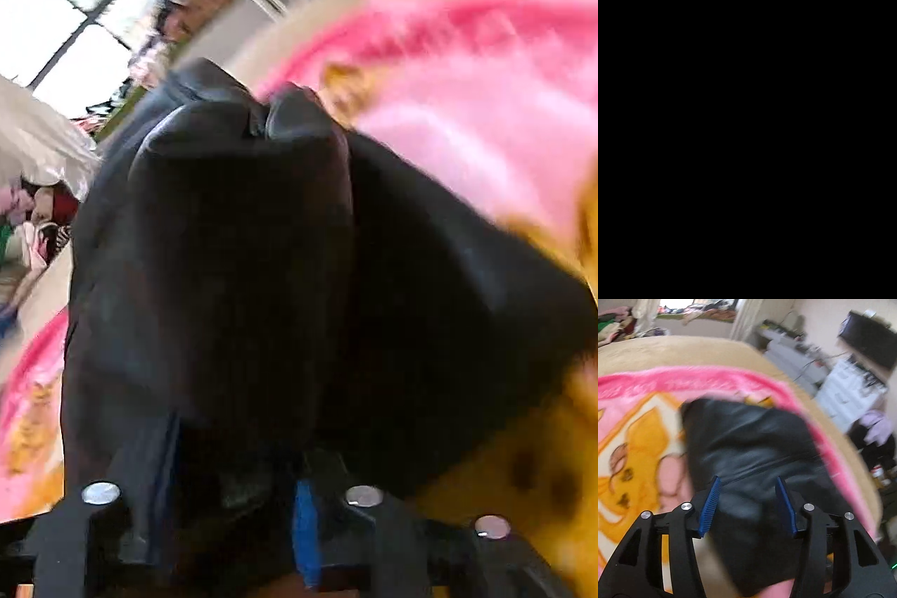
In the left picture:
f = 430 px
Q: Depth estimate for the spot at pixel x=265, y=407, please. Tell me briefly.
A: In this image, the depth of the spot at pixel x=265, y=407 is roughly 10.4 centimeters.
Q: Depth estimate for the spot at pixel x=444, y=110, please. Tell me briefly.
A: In this image, the depth of the spot at pixel x=444, y=110 is roughly 25.3 centimeters.
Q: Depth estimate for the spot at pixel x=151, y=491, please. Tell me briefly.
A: In this image, the depth of the spot at pixel x=151, y=491 is roughly 7.6 centimeters.
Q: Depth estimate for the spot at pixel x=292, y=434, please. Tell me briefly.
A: In this image, the depth of the spot at pixel x=292, y=434 is roughly 10.7 centimeters.
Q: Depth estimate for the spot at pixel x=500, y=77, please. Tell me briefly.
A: In this image, the depth of the spot at pixel x=500, y=77 is roughly 23.1 centimeters.
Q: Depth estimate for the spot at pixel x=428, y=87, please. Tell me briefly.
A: In this image, the depth of the spot at pixel x=428, y=87 is roughly 28.3 centimeters.
